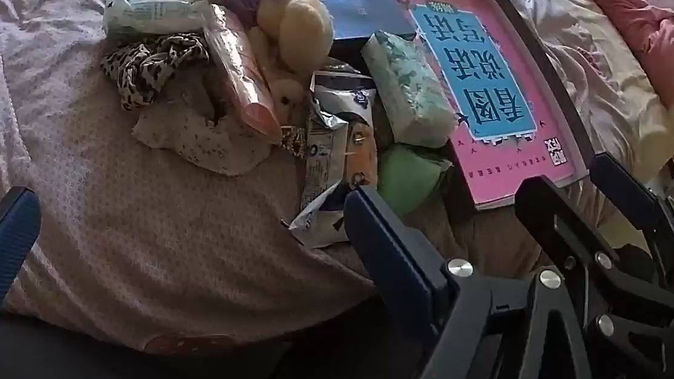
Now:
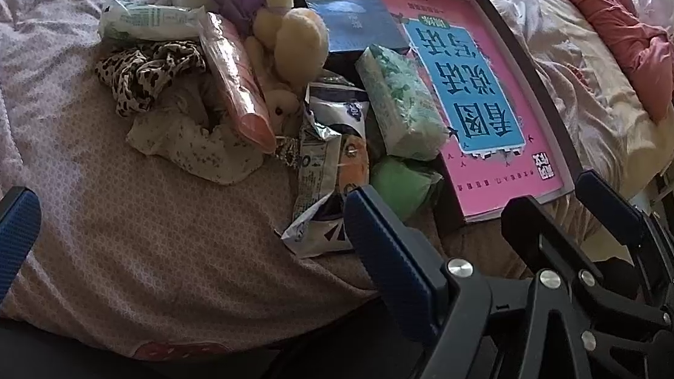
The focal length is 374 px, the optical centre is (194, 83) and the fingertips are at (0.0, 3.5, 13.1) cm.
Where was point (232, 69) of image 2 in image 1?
[236, 60]
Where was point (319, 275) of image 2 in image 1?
[328, 266]
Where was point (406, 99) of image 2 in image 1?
[413, 85]
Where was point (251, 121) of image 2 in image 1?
[256, 111]
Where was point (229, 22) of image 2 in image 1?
[232, 13]
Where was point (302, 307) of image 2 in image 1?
[311, 298]
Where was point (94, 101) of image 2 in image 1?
[100, 97]
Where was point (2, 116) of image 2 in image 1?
[10, 115]
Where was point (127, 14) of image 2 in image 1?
[130, 9]
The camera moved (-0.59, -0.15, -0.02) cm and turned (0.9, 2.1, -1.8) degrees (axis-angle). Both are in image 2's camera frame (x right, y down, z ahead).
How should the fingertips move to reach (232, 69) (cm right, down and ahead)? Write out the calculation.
Same point in image 1: (236, 60)
Lens distortion: small
With the camera's turn undone = (236, 60) rotated by (-0.9, -2.1, 1.8) degrees = (223, 67)
Disparity in x = 223 − 232 = -9 px, too small to triangulate
Depth ≈ 21.4 cm
Right of the camera = (x − centre x) × depth ÷ focal length = (232 − 194) × 21.4 ÷ 374 = 2.2 cm
Down from the camera = (y − centre y) × depth ÷ focal length = (69 − 83) × 21.4 ÷ 374 = -0.8 cm
Offset = (right, down, depth) − fingertips = (2.2, -0.8, 21.4) − (0.0, 3.5, 13.1) = (2.2, -4.3, 8.3) cm
Between the fingers? no
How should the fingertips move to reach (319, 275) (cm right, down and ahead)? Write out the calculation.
Same point in image 1: (328, 266)
Lens distortion: significant, but it mostly cancels in the depth
With the camera's turn undone = (328, 266) rotated by (-0.9, -2.1, 1.8) degrees = (308, 275)
Disparity in x = 308 − 319 = -11 px
Pixels from centre = 308 − 194 = 114 px
Depth = (focal length × move right − pixels from centre × move ahead) ÷ disparity = (374 × (-0.59) − 114 × (-0.02)) ÷ (-11) = (-220.66 − (-2.28)) ÷ (-11) = -218.38 ÷ (-11) = 19.9 cm
Right of the camera ≈ 7.7 cm
Down from the camera ≈ 11.8 cm
Offset = (right, down, depth) − fingertips = (7.7, 11.8, 19.9) − (0.0, 3.5, 13.1) = (7.7, 8.3, 6.8) cm
Between the fingers? no
